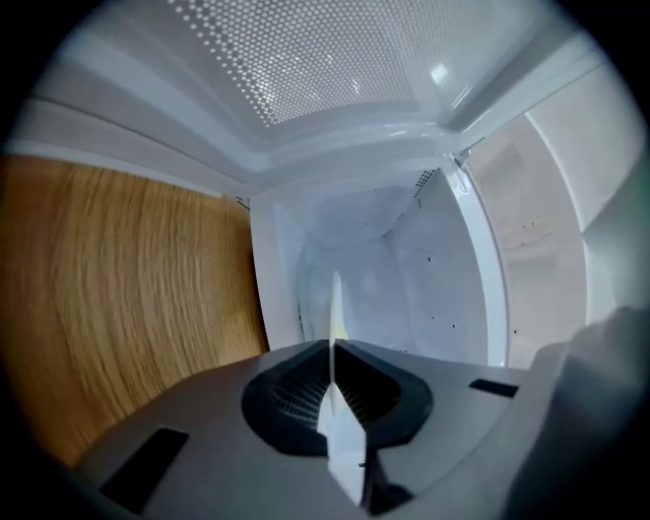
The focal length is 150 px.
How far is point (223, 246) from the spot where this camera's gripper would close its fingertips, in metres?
0.120

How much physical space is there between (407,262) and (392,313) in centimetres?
13.2

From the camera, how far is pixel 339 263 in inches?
14.11

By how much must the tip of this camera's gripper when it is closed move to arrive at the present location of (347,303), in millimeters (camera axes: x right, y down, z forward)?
(41, 38, 243)

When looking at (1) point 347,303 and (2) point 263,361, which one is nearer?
(2) point 263,361

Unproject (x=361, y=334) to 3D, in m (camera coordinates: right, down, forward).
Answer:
(0.082, 0.169, 0.346)

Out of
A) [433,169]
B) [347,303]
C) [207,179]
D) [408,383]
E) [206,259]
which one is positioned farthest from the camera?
[347,303]

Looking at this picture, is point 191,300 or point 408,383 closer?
point 408,383

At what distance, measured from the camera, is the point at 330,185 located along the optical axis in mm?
130

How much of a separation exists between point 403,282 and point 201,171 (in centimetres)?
39.0

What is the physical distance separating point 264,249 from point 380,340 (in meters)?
0.345

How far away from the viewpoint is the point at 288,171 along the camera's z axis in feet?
0.339

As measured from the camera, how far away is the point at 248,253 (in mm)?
154

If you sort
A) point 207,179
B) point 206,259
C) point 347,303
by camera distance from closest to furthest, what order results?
point 207,179 → point 206,259 → point 347,303

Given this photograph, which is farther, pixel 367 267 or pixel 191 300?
pixel 367 267

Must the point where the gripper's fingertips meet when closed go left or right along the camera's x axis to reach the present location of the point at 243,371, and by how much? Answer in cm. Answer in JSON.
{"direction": "left", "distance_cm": 4.8}

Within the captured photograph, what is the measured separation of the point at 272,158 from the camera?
8.7cm

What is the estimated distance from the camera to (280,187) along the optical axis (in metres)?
0.119

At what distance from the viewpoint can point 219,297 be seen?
0.340 feet

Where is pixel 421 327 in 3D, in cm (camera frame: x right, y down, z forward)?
(20.2, 13.5, 28.5)

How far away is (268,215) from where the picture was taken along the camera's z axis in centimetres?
13.4

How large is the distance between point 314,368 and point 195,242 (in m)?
0.117

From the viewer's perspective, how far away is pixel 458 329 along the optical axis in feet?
0.546

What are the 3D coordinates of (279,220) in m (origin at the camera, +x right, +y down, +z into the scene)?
(-0.045, -0.042, 0.142)

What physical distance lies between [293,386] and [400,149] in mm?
173

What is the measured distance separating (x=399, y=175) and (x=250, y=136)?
0.427 feet

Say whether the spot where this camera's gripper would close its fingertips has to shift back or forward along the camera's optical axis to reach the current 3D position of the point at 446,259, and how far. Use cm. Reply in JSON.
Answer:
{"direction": "forward", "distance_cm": 5.4}
